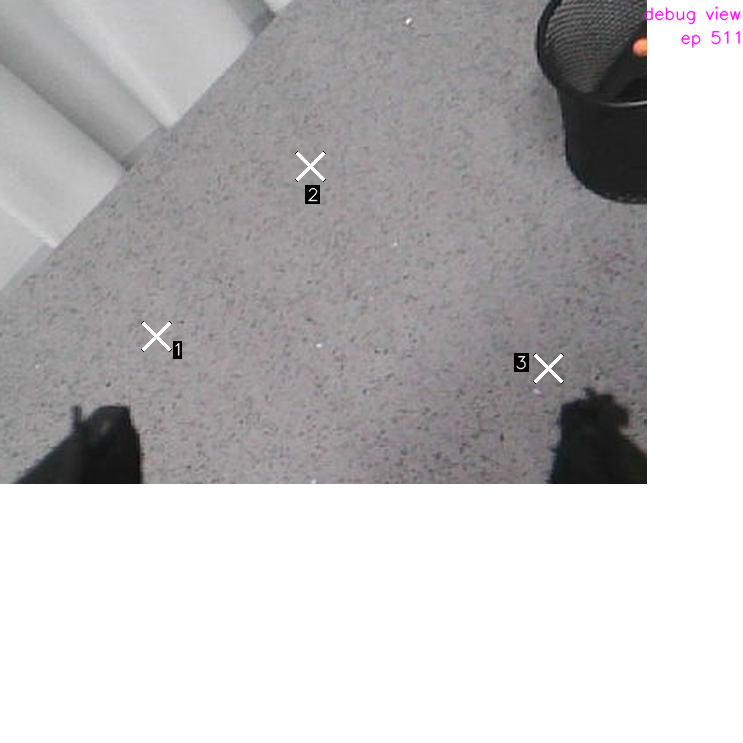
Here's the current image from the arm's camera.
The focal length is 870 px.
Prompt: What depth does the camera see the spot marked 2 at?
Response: roughly 54.5 cm

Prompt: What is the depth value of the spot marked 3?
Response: roughly 43.7 cm

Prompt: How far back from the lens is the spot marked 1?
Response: roughly 52.6 cm

